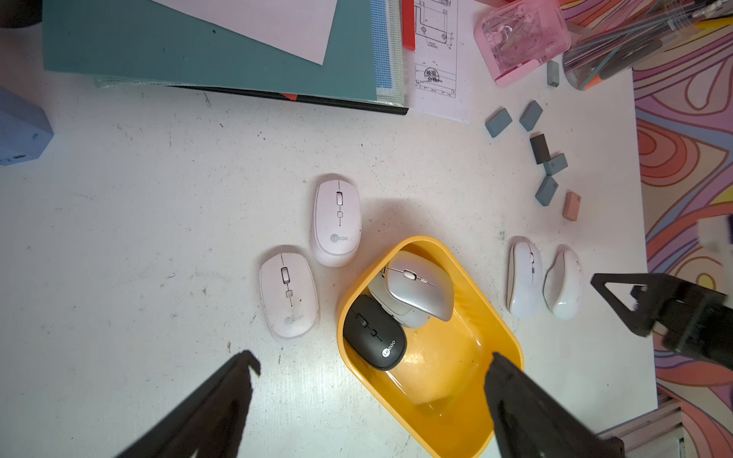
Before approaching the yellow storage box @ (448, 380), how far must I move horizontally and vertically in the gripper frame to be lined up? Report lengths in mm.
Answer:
right 115 mm, down 262 mm
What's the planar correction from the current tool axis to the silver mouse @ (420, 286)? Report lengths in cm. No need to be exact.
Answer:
right 6 cm, down 11 cm
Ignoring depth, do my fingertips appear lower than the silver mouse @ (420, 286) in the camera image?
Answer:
yes
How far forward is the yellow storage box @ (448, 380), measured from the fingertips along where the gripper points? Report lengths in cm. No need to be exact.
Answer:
~17 cm
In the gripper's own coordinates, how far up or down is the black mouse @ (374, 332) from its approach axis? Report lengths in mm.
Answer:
down 159 mm
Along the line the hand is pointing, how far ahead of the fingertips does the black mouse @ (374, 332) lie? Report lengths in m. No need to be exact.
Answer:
~0.16 m
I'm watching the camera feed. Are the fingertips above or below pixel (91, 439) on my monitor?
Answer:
above
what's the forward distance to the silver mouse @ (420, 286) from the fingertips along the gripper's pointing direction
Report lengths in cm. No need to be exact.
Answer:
~18 cm
